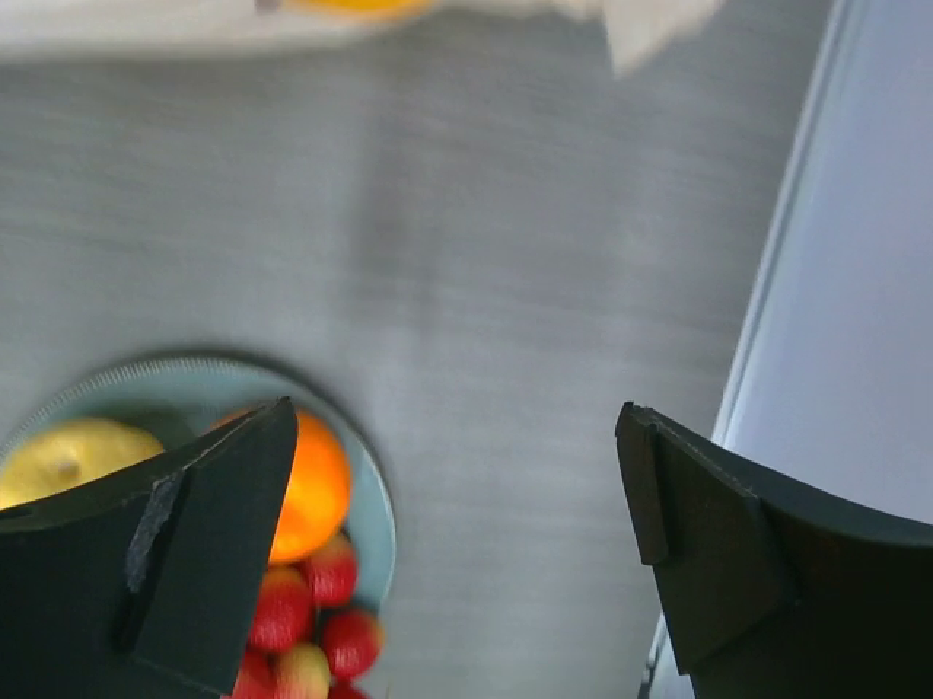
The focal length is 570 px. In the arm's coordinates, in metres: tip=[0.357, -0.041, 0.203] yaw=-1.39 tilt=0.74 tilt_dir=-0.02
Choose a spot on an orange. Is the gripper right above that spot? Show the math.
Orange: at (318, 488)
Going straight down, the gripper lands at: (407, 330)
Offset right in the image ≈ -0.047 m
Offset up in the image ≈ -0.066 m
Image right, in the arm's axes = (cos(yaw), sin(yaw)) = (cos(-1.39), sin(-1.39)) = (0.180, -0.984)
Image up, in the arm's axes = (-sin(yaw), cos(yaw)) = (0.984, 0.180)
Move = offset right × image right + offset up × image up = -0.047 × (0.180, -0.984) + (-0.066) × (0.984, 0.180) = (-0.073, 0.034) m
New position = tip + move = (0.357, -0.041) + (-0.073, 0.034) = (0.284, -0.007) m
Distance to move = √((-0.073)² + 0.034²) = 0.081 m
Lined up (within 0.02 m)? 0.081 ≥ 0.02, so no
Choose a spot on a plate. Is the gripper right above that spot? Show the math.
Plate: at (172, 396)
Going straight down, the gripper lands at: (407, 330)
Offset right in the image ≈ -0.126 m
Offset up in the image ≈ -0.032 m
Image right, in the arm's axes = (cos(yaw), sin(yaw)) = (cos(-1.39), sin(-1.39)) = (0.180, -0.984)
Image up, in the arm's axes = (-sin(yaw), cos(yaw)) = (0.984, 0.180)
Move = offset right × image right + offset up × image up = -0.126 × (0.180, -0.984) + (-0.032) × (0.984, 0.180) = (-0.054, 0.118) m
New position = tip + move = (0.357, -0.041) + (-0.054, 0.118) = (0.303, 0.077) m
Distance to move = √((-0.054)² + 0.118²) = 0.130 m
Lined up (within 0.02 m)? 0.130 ≥ 0.02, so no
